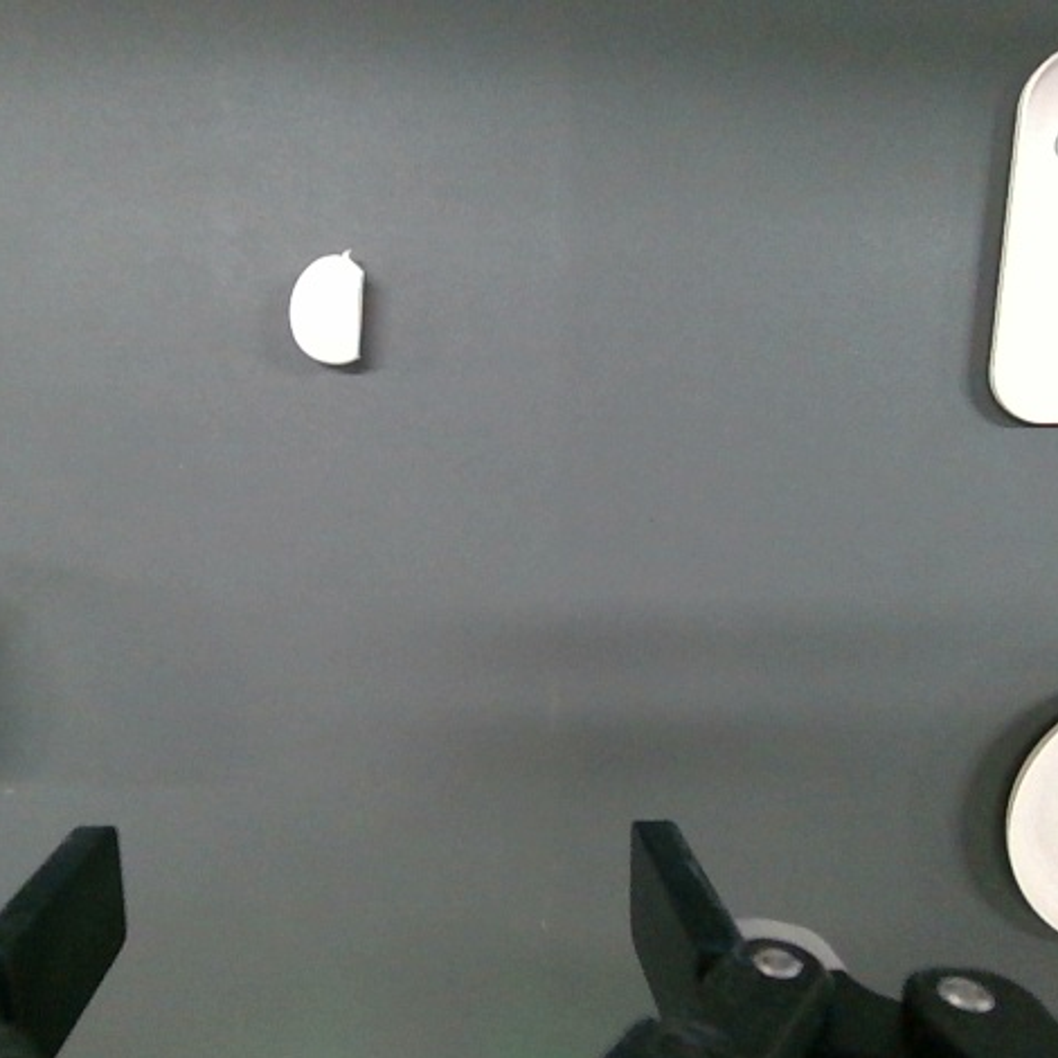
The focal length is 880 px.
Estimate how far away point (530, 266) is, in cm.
54.1
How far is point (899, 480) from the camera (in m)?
0.562
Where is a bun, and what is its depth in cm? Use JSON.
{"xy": [327, 307], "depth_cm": 51.9}
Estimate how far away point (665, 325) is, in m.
0.546
